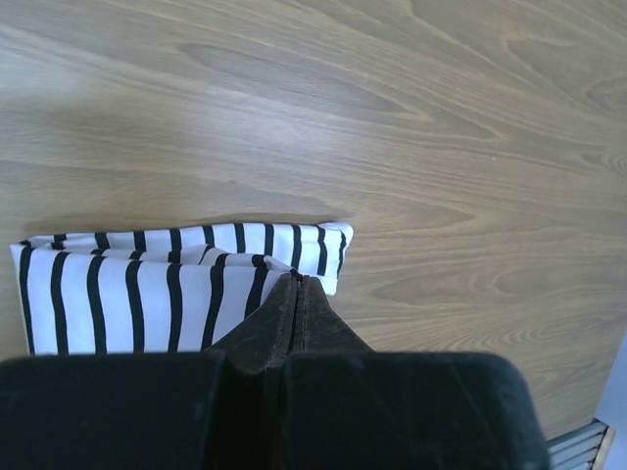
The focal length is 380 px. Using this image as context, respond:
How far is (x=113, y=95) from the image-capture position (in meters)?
0.190

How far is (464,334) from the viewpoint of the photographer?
1.280 ft

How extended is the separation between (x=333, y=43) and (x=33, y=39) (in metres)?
0.157

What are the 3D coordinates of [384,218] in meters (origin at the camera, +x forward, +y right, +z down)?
(0.297, 0.053, -0.017)

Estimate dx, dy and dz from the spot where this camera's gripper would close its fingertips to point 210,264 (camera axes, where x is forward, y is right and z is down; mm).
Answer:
(54, -50, -3)

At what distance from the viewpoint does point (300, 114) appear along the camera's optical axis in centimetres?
24.0

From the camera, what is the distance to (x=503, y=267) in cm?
39.1

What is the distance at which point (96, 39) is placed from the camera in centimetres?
18.1

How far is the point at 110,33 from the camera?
0.183 metres

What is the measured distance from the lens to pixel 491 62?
305 millimetres

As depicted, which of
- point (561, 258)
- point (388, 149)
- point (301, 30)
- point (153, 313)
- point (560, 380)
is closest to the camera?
point (153, 313)

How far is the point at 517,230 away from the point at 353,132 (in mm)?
226

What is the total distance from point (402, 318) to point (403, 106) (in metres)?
0.178

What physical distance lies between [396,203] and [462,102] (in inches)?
3.83

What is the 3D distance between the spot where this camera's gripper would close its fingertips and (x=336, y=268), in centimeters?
13.0

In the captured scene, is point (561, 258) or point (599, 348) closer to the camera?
point (561, 258)

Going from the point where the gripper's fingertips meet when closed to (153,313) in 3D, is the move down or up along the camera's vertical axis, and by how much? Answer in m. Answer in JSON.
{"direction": "down", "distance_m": 0.020}

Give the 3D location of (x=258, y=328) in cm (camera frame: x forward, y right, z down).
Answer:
(9.0, -1.4, 2.1)

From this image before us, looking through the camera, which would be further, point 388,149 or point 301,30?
point 388,149

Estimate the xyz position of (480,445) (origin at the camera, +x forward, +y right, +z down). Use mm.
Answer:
(29, 13, 16)

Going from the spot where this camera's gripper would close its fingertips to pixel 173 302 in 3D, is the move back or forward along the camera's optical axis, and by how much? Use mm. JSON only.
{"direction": "forward", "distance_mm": 36}

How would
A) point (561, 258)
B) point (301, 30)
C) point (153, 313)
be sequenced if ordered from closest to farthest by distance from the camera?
point (153, 313), point (301, 30), point (561, 258)

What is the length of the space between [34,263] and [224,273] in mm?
90

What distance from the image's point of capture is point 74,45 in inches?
6.99

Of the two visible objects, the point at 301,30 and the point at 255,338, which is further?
the point at 301,30

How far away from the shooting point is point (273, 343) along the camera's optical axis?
0.080 meters

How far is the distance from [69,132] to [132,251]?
0.066 meters
